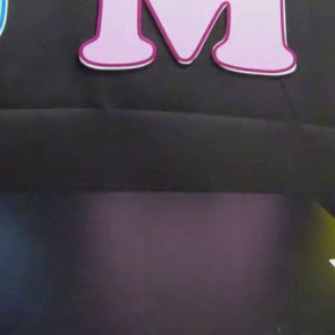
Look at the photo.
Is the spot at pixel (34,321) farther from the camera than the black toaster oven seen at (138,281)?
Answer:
No.
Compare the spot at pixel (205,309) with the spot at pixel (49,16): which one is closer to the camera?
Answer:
The spot at pixel (205,309).
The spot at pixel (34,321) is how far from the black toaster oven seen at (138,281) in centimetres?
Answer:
Approx. 6.5 centimeters.
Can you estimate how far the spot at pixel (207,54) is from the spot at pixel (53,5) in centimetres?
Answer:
Approx. 26.0 centimeters.
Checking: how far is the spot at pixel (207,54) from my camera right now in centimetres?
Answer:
Approx. 60.6 centimeters.
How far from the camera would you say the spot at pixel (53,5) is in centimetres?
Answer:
Approx. 52.8 centimeters.
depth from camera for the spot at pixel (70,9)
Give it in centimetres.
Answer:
Approx. 53.7 centimeters.
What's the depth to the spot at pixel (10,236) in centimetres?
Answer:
Approx. 24.7 centimeters.
